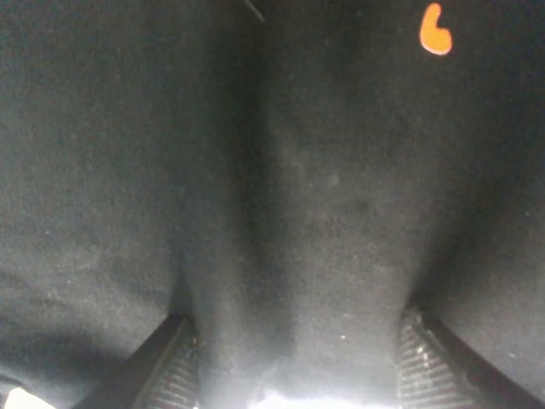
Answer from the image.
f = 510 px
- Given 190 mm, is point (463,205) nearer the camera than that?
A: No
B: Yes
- B
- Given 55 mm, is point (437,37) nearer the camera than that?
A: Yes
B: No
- B
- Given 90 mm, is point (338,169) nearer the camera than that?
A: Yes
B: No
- B
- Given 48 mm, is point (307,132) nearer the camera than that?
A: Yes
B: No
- B
